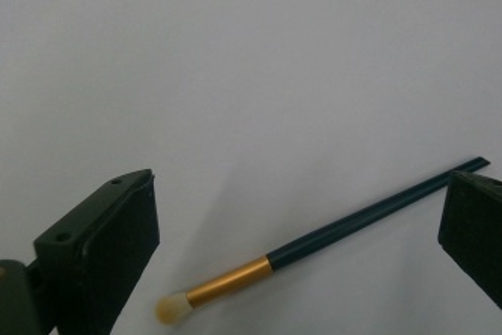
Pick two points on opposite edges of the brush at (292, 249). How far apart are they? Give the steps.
True size ≈ 15.5 cm
Opposite edges: (157, 316), (480, 157)
Size in pixels = √((480 - 157)² + (316 - 157)²) = 360 px
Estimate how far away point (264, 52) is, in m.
0.16
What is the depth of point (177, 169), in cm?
14.4
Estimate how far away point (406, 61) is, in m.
0.16
